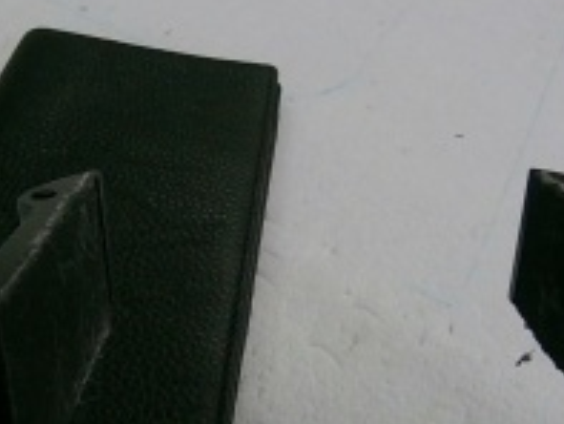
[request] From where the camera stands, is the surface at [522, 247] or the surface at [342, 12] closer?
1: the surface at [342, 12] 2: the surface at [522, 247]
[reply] 2
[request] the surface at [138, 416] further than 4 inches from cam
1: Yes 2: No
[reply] 1
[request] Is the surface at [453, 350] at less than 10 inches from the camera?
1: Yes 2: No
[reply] 1
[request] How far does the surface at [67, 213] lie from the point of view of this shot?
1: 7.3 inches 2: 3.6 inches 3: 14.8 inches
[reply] 2
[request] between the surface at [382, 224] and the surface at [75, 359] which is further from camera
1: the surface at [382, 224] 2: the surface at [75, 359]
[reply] 1
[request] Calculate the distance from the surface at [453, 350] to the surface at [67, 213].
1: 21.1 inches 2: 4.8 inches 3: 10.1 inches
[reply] 2
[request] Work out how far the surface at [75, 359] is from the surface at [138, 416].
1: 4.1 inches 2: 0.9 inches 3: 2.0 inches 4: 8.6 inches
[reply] 3
